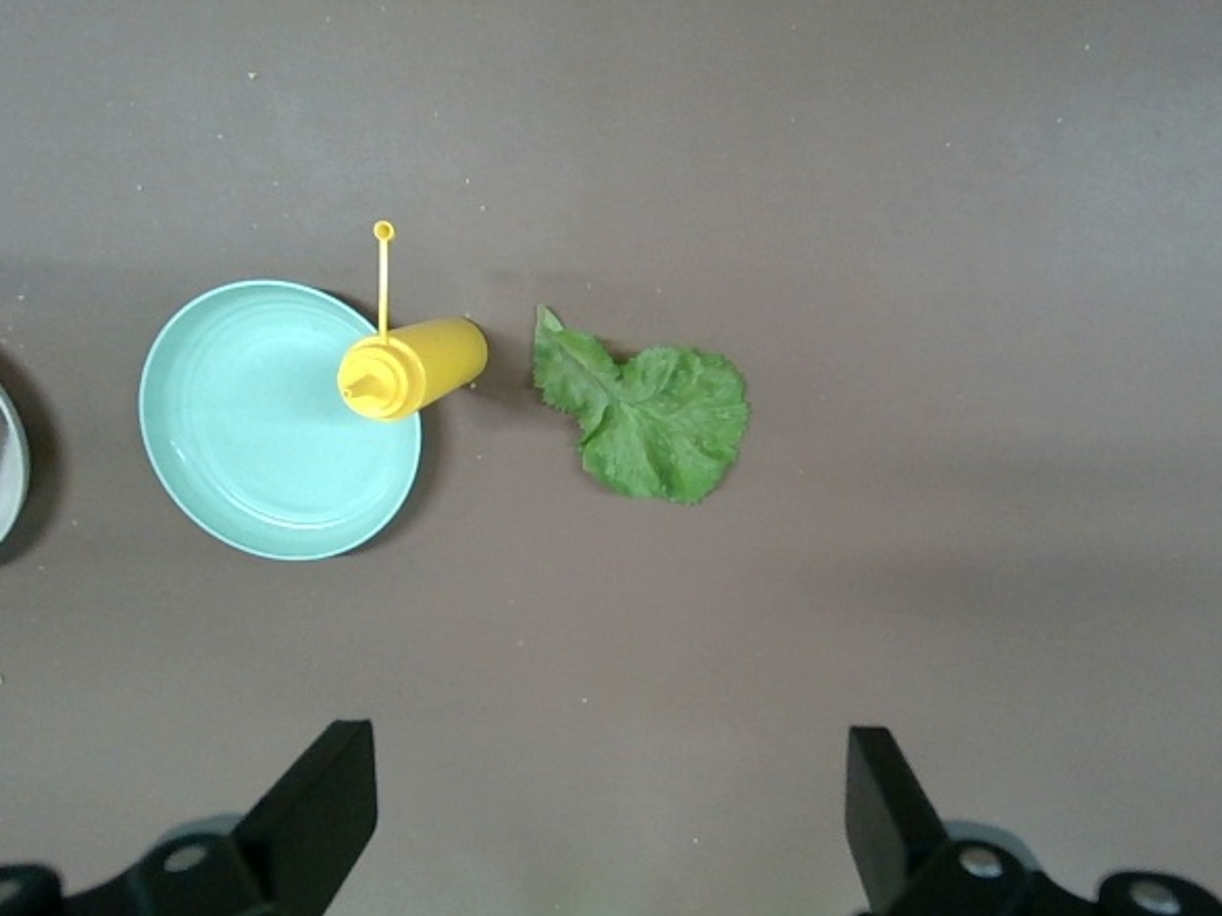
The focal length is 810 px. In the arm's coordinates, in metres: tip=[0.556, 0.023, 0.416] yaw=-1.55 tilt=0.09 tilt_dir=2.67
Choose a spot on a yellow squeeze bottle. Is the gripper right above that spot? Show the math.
Yellow squeeze bottle: at (396, 373)
Going straight down, the gripper lands at: (674, 423)
Offset right in the image ≈ -0.141 m
Offset up in the image ≈ 0.051 m
Image right, in the arm's axes = (cos(yaw), sin(yaw)) = (cos(-1.55), sin(-1.55)) = (0.021, -1.000)
Image up, in the arm's axes = (-sin(yaw), cos(yaw)) = (1.000, 0.021)
Move = offset right · image right + offset up · image up = -0.141 · (0.021, -1.000) + 0.051 · (1.000, 0.021) = (0.048, 0.142) m
New position = tip + move = (0.556, 0.023) + (0.048, 0.142) = (0.604, 0.165) m
Distance to move = √(0.048² + 0.142²) = 0.150 m
Lined up (within 0.02 m)? 0.150 ≥ 0.02, so no
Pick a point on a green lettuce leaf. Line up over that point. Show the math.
Green lettuce leaf: at (663, 417)
Going straight down, the gripper lands at: (674, 423)
Offset right in the image ≈ -0.008 m
Offset up in the image ≈ 0.005 m
Image right, in the arm's axes = (cos(yaw), sin(yaw)) = (cos(-1.55), sin(-1.55)) = (0.021, -1.000)
Image up, in the arm's axes = (-sin(yaw), cos(yaw)) = (1.000, 0.021)
Move = offset right · image right + offset up · image up = -0.008 · (0.021, -1.000) + 0.005 · (1.000, 0.021) = (0.005, 0.008) m
New position = tip + move = (0.556, 0.023) + (0.005, 0.008) = (0.561, 0.031) m
Distance to move = √(0.005² + 0.008²) = 0.009 m
Lined up before moving (within 0.02 m)? 0.009 < 0.02, so yes
